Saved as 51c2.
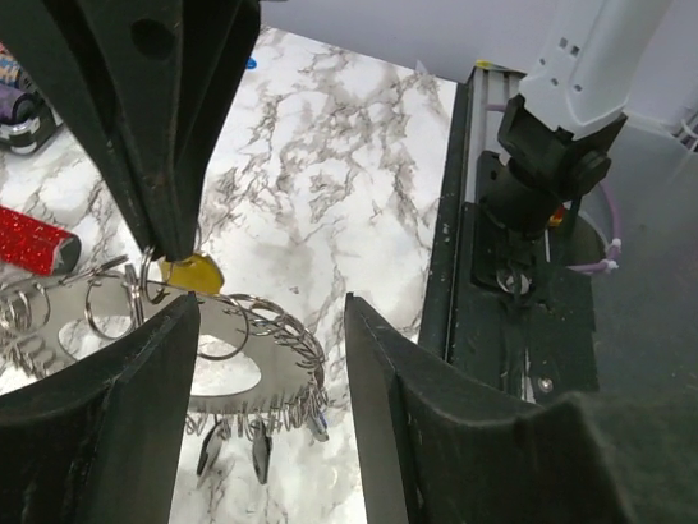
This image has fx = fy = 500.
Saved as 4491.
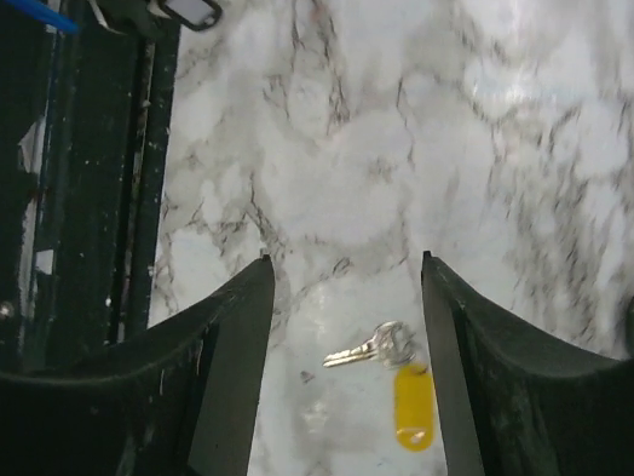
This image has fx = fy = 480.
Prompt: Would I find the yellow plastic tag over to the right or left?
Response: Right

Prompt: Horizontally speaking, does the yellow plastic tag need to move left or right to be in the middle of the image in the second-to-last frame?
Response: Right

